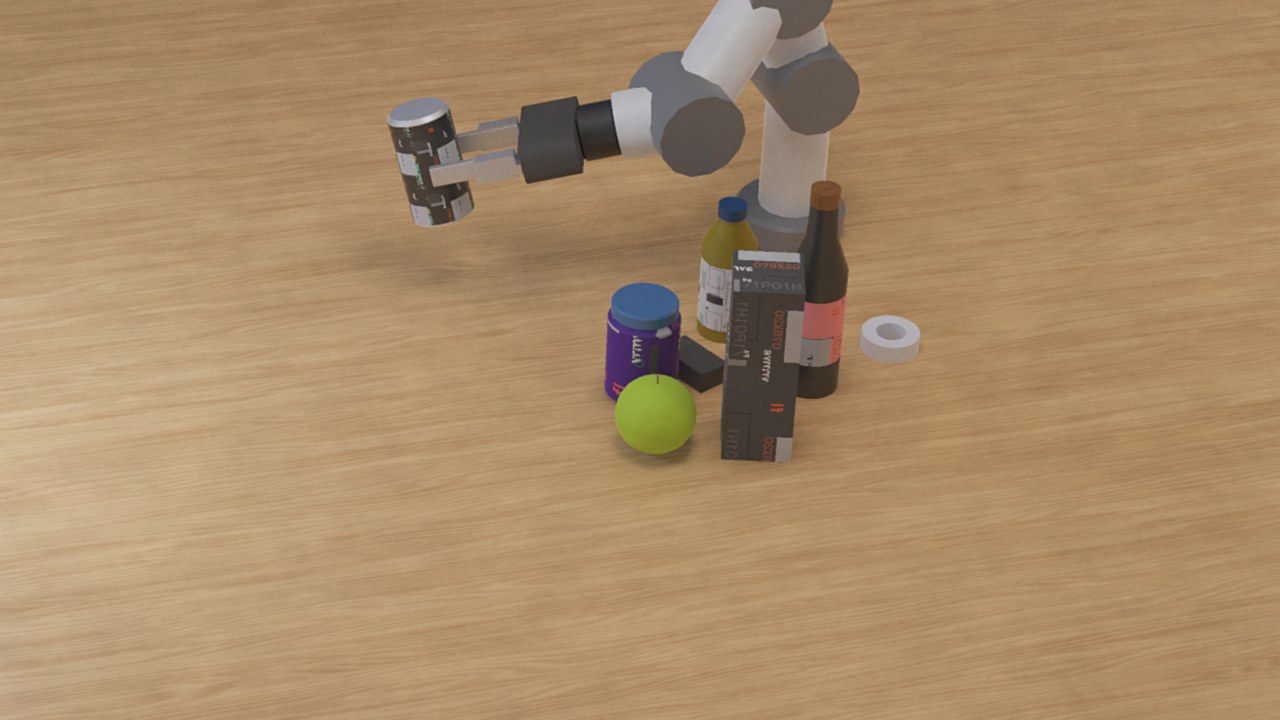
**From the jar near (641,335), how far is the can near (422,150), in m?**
The distance is about 0.31 m.

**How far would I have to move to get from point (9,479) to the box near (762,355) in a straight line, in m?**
Somewhere around 0.73 m.

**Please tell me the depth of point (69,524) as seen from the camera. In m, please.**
The depth is 2.81 m.

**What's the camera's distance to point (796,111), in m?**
That's 3.17 m.

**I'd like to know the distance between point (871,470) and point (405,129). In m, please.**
Roughly 0.59 m.

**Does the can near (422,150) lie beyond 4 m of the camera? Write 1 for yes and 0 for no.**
0

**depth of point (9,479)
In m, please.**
The depth is 2.87 m.

